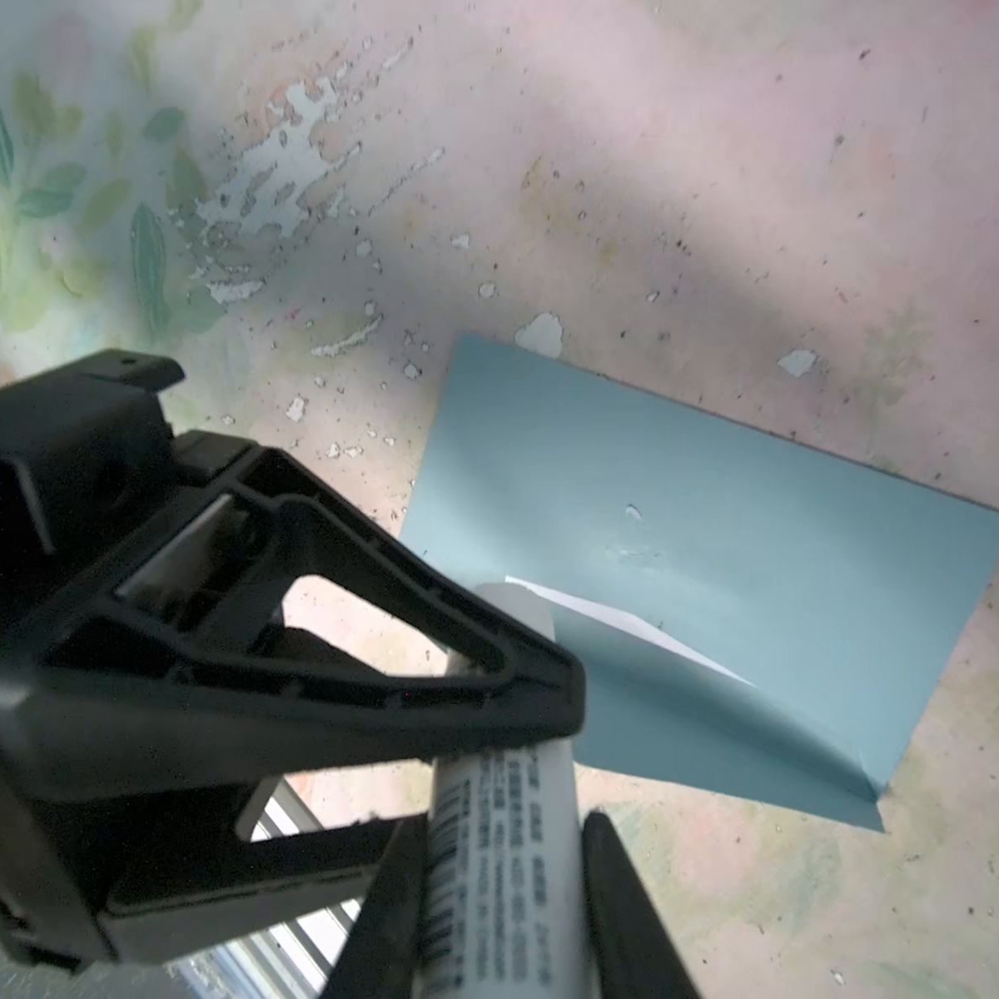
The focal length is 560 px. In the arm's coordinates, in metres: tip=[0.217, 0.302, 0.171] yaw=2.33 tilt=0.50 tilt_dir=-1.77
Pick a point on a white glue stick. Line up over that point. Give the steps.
White glue stick: pixel (503, 934)
Where the gripper would land: (599, 625)
Offset right in the image: about 0.009 m (as if seen from straight overhead; perspective puts the point's pixel left of the landing spot)
Offset up in the image: about 0.005 m (as if seen from straight overhead; perspective puts the point's pixel below the landing spot)
Image right, in the arm's axes = (cos(yaw), sin(yaw)) = (cos(2.33), sin(2.33)) = (-0.688, 0.725)
Image up, in the arm's axes = (-sin(yaw), cos(yaw)) = (-0.725, -0.688)
Move = offset right * image right + offset up * image up = 0.009 * (-0.688, 0.725) + 0.005 * (-0.725, -0.688) = (-0.010, 0.003) m
Goal = tip + move = (0.217, 0.302) + (-0.010, 0.003) = (0.207, 0.305) m
Length of the move = sqrt((-0.010)^2 + 0.003^2) = 0.010 m
Lined up already (within 0.02 m)? 0.010 < 0.02, so yes
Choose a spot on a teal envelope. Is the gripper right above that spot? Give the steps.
Teal envelope: pixel (758, 580)
Where the gripper would land: (599, 625)
Offset right in the image: about 0.063 m
Offset up in the image: about 0.021 m
Image right, in the arm's axes = (cos(yaw), sin(yaw)) = (cos(2.33), sin(2.33)) = (-0.688, 0.725)
Image up, in the arm's axes = (-sin(yaw), cos(yaw)) = (-0.725, -0.688)
Move = offset right * image right + offset up * image up = 0.063 * (-0.688, 0.725) + 0.021 * (-0.725, -0.688) = (-0.059, 0.031) m
Goal = tip + move = (0.217, 0.302) + (-0.059, 0.031) = (0.158, 0.333) m
Length of the move = sqrt((-0.059)^2 + 0.031^2) = 0.067 m
Lined up (within 0.02 m)? 0.067 >= 0.02, so no
